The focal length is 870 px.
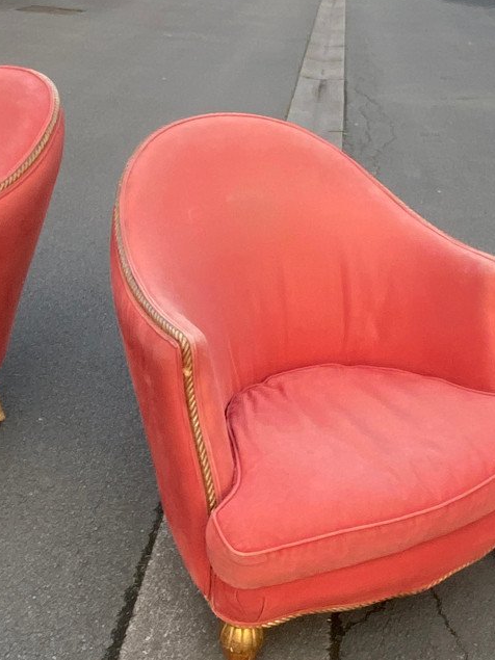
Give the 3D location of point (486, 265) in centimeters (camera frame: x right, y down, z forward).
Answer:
(63, -17, 229)

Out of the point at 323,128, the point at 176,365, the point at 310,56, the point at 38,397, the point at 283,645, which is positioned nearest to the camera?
the point at 176,365

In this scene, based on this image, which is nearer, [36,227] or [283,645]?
[283,645]

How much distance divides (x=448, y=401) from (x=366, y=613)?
0.59 meters

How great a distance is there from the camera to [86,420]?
298cm

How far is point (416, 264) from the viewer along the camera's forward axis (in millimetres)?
2482

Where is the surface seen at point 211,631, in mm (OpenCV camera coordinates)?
(-87, 736, 2106)

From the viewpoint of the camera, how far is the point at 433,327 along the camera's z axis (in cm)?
243

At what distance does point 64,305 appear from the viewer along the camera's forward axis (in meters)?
3.83

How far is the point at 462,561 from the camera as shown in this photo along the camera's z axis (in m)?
2.01

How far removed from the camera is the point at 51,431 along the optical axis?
292 cm

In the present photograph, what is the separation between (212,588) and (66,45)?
29.5ft

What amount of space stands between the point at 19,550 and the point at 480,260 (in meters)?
1.46

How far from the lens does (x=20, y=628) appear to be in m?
2.10

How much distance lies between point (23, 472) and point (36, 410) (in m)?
0.38

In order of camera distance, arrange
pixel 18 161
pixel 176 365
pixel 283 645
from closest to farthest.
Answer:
pixel 176 365
pixel 283 645
pixel 18 161

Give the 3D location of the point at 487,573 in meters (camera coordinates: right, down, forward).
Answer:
(0.65, 0.67, 2.32)

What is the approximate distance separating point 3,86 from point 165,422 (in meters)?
1.53

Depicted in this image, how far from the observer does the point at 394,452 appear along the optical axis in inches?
78.4

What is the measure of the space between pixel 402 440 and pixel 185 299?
631 mm

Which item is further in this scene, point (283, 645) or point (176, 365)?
point (283, 645)

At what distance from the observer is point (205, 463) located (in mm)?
1813

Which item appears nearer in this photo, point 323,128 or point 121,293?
point 121,293
